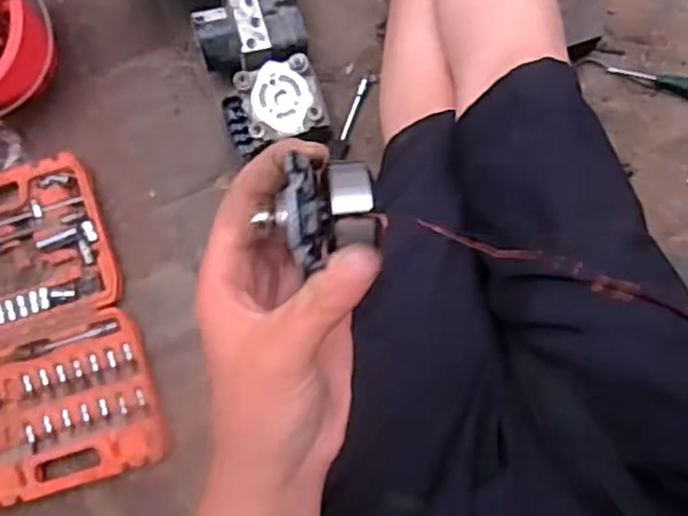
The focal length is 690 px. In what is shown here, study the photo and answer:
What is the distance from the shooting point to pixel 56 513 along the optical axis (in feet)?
2.904

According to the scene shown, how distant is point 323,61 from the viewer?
0.848 metres

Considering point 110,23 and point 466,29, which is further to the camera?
point 110,23

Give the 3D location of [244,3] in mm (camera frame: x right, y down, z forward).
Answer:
(-101, -272, 777)

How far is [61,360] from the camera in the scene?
86.7 cm

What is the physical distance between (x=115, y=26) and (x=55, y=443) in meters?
0.509

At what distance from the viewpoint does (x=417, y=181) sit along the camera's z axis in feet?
1.938

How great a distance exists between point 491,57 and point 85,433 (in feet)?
2.131

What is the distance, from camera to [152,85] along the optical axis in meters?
0.885

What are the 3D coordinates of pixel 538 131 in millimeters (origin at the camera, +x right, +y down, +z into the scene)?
(151, -97, 521)

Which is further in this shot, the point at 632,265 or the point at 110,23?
the point at 110,23

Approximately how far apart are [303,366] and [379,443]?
209 millimetres

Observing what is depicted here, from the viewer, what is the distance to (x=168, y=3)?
34.29 inches

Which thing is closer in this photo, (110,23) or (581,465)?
(581,465)

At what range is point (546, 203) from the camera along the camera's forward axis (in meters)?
0.512

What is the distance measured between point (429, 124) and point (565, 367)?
26.2 centimetres

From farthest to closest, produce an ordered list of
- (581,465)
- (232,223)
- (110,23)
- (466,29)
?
(110,23) → (466,29) → (581,465) → (232,223)

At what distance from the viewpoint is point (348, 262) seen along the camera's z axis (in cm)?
25.4

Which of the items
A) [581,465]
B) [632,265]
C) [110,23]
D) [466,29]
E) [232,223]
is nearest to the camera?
[232,223]

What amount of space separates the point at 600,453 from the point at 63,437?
2.208 feet

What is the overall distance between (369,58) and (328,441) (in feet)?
1.999

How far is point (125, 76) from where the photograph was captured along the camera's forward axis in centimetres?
89.3

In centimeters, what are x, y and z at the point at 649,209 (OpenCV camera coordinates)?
(36.7, -5.8, 78.6)
